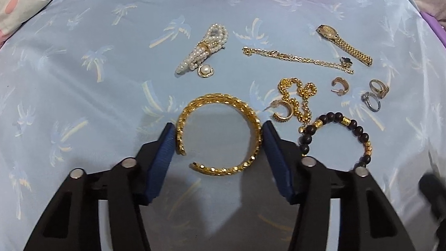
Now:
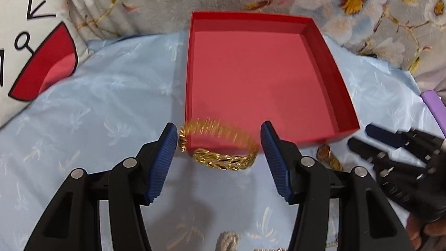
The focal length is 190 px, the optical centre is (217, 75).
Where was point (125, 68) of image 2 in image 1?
out of view
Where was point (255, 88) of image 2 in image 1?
out of view
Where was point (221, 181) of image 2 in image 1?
[213, 0]
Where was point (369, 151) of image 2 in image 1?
moved
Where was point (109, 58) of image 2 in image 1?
out of view
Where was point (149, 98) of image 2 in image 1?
out of view
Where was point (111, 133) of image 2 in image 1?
out of view
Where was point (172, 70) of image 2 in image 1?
out of view
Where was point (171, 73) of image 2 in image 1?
out of view
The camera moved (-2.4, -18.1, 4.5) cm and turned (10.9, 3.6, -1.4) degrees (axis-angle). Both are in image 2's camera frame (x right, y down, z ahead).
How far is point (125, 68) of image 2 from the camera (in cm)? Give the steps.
In image 1: out of view, so can't triangulate
Estimated depth ~ 31.6 cm
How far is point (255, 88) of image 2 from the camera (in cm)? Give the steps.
In image 1: out of view, so can't triangulate
Estimated depth ~ 29.7 cm
